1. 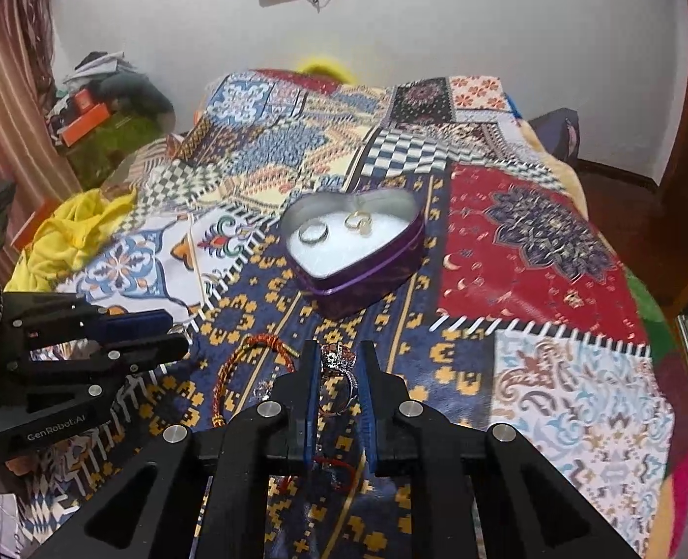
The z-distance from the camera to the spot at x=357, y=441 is 5 in.
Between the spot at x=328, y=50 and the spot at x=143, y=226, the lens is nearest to the spot at x=143, y=226.
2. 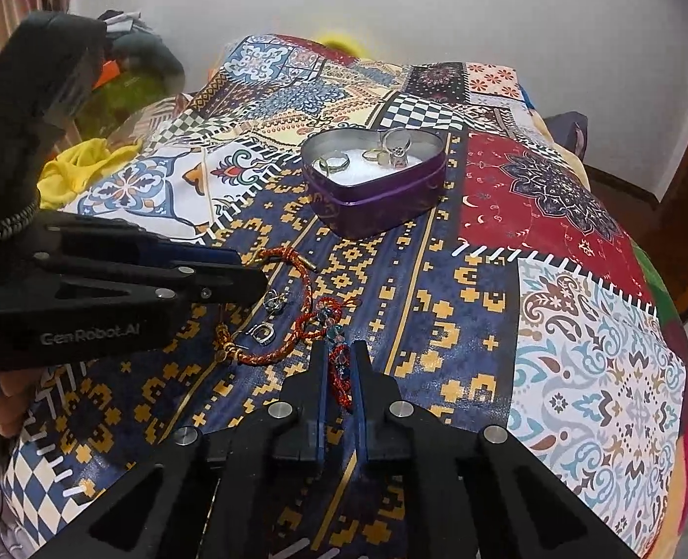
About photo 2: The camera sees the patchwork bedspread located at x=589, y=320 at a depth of 4 in.
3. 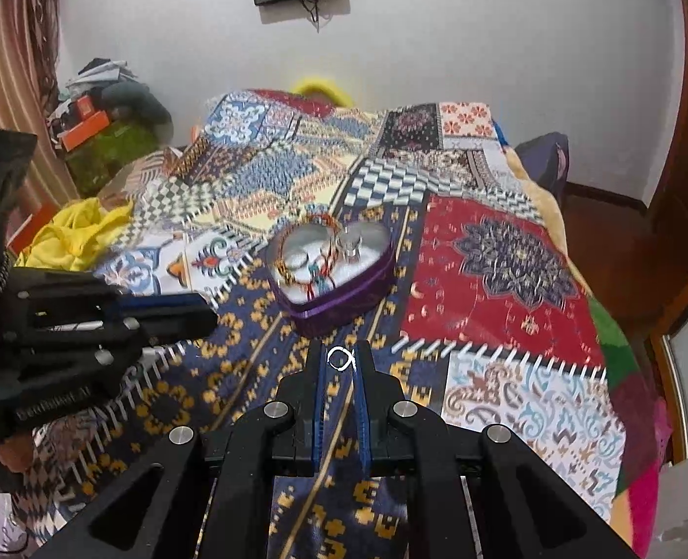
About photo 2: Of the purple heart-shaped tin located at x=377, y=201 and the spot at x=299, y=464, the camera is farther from the purple heart-shaped tin located at x=377, y=201.
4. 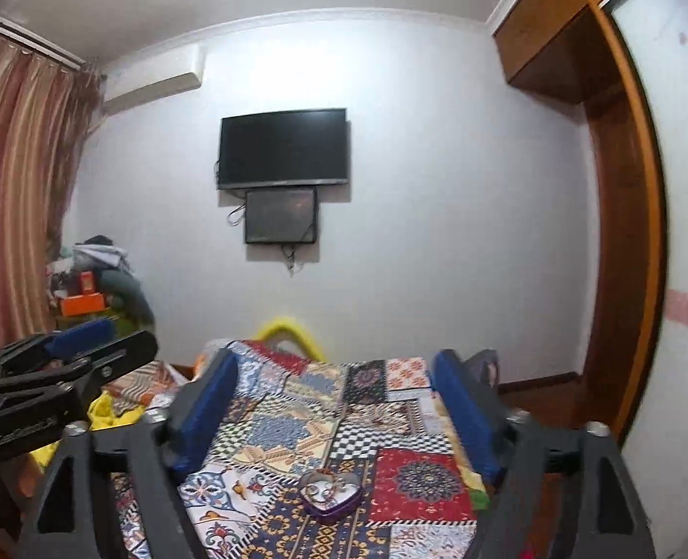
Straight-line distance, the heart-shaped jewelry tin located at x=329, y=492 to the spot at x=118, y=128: 96 in.
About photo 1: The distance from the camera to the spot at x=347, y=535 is 4 in.
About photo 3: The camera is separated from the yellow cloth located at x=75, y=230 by 19 in.
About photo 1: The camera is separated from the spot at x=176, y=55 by 43 in.
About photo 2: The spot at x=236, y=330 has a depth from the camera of 5 in.
